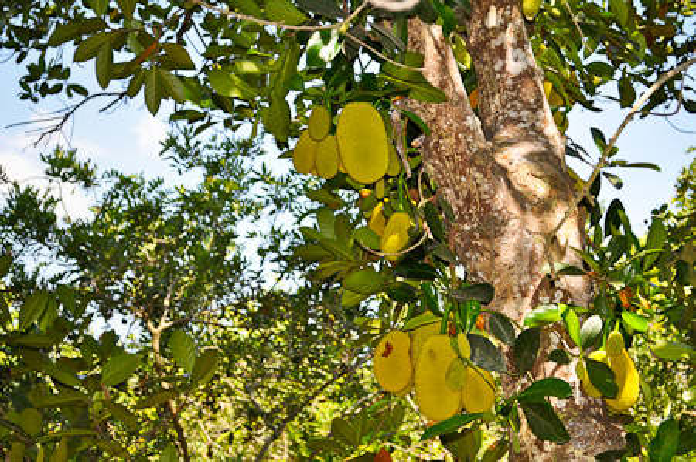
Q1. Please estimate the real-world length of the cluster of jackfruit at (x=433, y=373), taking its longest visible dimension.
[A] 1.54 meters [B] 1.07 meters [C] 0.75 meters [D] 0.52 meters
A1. [D] 0.52 meters

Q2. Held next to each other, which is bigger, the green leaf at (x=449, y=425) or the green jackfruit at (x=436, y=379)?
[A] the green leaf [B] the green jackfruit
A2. [B] the green jackfruit

